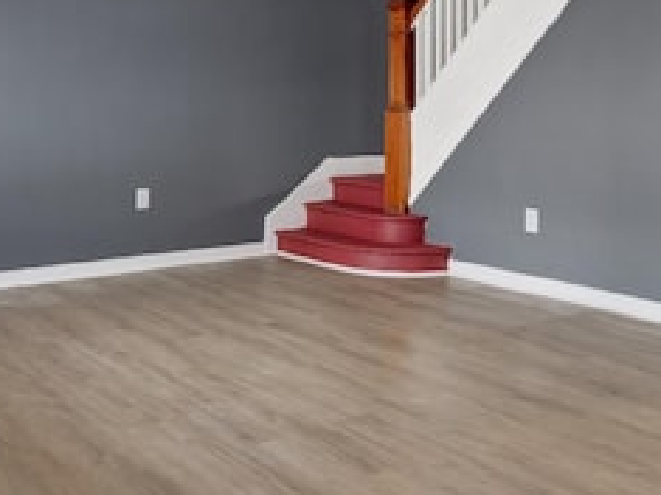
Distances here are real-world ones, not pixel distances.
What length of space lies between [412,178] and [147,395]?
9.32ft

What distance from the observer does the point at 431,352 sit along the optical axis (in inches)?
149

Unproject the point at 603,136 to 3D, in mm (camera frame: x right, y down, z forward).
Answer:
(1407, -578, 4413)

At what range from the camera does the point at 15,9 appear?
190 inches

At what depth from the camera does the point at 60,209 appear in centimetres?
517

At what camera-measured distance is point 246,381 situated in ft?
11.3

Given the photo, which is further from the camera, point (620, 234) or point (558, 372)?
point (620, 234)

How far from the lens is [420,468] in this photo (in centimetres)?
264

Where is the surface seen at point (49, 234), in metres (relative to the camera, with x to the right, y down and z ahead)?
(-1.61, -0.10, 5.16)

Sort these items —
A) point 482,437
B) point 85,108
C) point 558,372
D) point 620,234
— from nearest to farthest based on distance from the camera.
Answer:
point 482,437 < point 558,372 < point 620,234 < point 85,108

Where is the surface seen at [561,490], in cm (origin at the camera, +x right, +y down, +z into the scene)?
(63, 65, 248)

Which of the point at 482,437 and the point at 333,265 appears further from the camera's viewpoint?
the point at 333,265

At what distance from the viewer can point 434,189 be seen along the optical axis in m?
5.53

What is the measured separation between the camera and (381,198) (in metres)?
5.91

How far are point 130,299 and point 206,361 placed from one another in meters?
1.21

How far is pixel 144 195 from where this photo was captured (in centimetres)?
548

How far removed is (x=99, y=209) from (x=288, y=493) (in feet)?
10.6

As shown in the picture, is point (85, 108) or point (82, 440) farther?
point (85, 108)

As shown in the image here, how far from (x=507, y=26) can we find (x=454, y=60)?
1.67 feet

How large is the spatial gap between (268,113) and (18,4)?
1.80m

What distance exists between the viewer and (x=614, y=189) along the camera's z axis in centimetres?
438

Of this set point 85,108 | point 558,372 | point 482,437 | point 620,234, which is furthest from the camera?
point 85,108

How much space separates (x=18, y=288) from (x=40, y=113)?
3.22 ft
